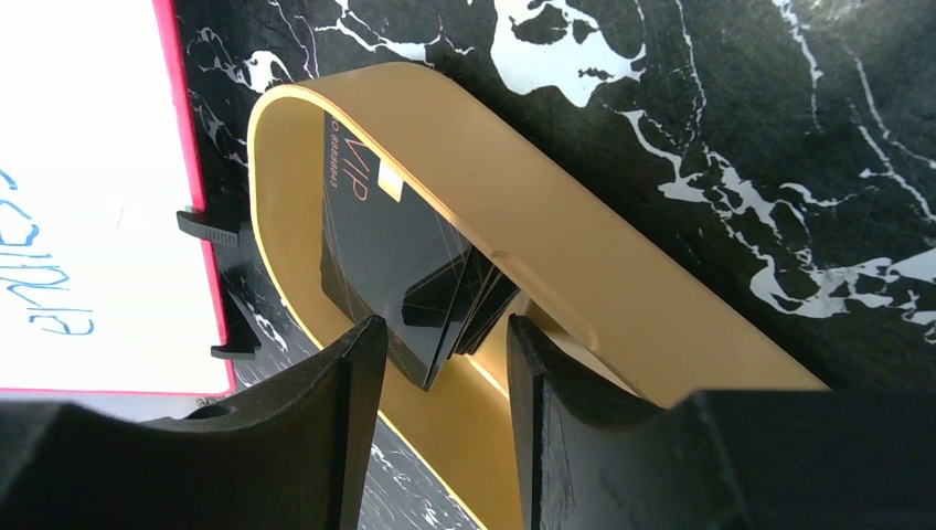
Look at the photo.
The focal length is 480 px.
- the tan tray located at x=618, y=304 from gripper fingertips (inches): 2.7
